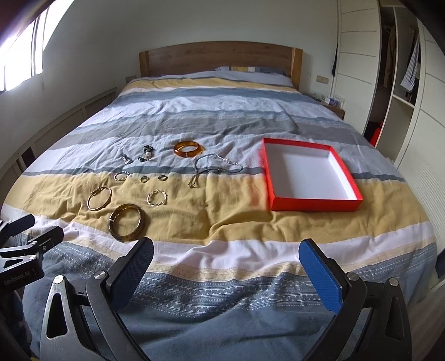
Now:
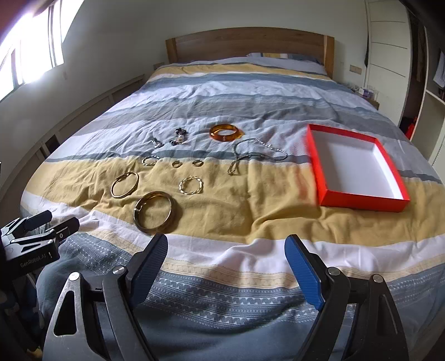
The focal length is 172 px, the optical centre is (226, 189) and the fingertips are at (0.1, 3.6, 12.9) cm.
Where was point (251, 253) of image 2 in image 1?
[208, 253]
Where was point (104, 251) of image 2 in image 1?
[86, 255]
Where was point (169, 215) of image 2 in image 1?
[138, 224]
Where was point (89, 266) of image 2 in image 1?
[72, 269]
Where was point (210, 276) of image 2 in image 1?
[173, 273]
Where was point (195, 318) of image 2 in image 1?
[164, 308]
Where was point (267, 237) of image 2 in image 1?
[221, 239]
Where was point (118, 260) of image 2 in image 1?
[98, 263]
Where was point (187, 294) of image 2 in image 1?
[156, 288]
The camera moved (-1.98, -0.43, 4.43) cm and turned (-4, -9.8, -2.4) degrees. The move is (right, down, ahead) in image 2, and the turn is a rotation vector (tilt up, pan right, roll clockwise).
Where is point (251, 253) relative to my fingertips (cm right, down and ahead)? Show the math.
Same point in image 1: (208, 253)
Lens distortion: too large to triangulate
Depth by eye ≈ 20.1 cm
Right of the camera ≈ 3.1 cm
Down from the camera ≈ 7.9 cm
From the fingertips = (right, down, depth) - fingertips = (3.1, 7.9, 20.1) - (0.1, 3.6, 12.9) = (3.0, 4.3, 7.2) cm
If I closed now, would that point be between the fingertips? no
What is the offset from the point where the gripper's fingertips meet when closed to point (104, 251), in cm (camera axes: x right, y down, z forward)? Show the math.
Same point in image 1: (86, 255)
Lens distortion: too large to triangulate
Depth by eye ≈ 18.5 cm
Right of the camera ≈ -17.0 cm
Down from the camera ≈ 8.7 cm
From the fingertips = (right, down, depth) - fingertips = (-17.0, 8.7, 18.5) - (0.1, 3.6, 12.9) = (-17.1, 5.1, 5.6) cm
If I closed now, would that point be between the fingertips? no
